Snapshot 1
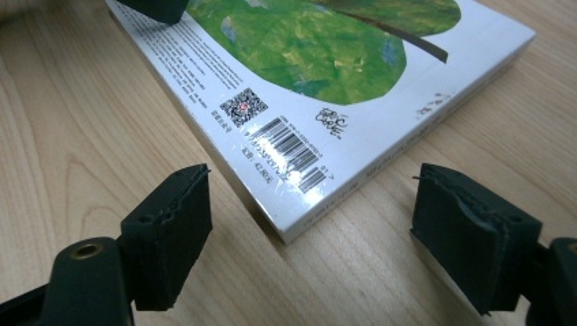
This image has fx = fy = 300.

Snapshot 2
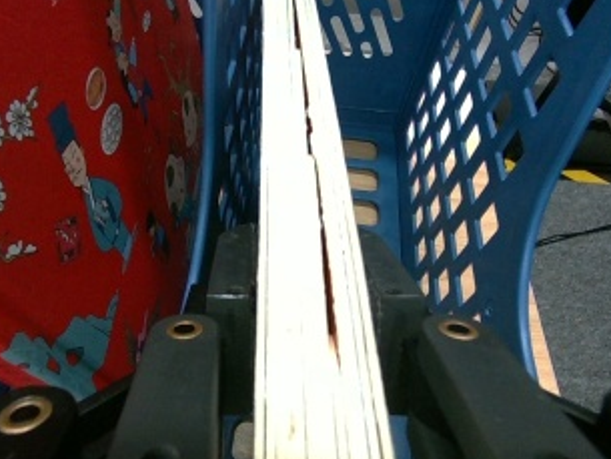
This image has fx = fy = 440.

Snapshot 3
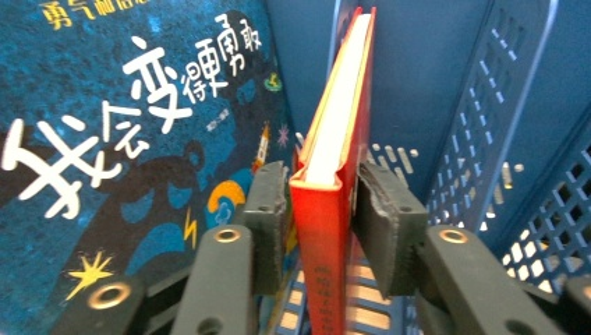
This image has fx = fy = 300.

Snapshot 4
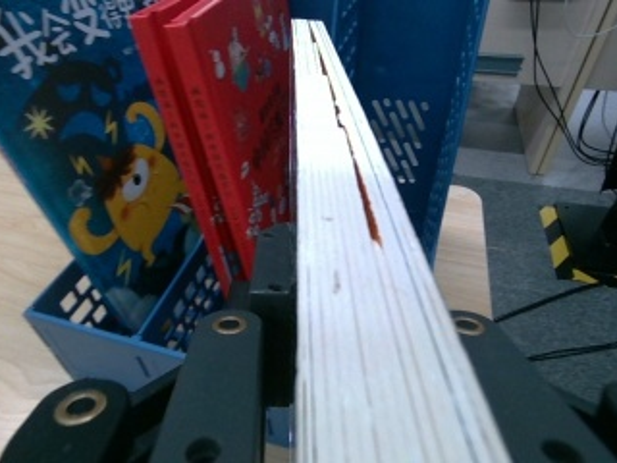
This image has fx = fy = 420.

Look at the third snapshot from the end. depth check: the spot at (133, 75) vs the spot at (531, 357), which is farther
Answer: The spot at (133, 75) is the farther one.
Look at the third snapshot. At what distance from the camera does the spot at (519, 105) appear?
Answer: Close to 13 centimeters.
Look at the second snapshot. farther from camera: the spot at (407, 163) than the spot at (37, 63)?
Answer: yes
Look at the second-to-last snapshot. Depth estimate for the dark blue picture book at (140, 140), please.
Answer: That's 13 centimeters.
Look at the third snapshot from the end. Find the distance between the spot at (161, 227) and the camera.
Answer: It's about 15 centimeters away.
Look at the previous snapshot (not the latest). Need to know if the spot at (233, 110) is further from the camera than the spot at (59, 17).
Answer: yes
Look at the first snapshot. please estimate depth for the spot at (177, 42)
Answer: Close to 14 centimeters.
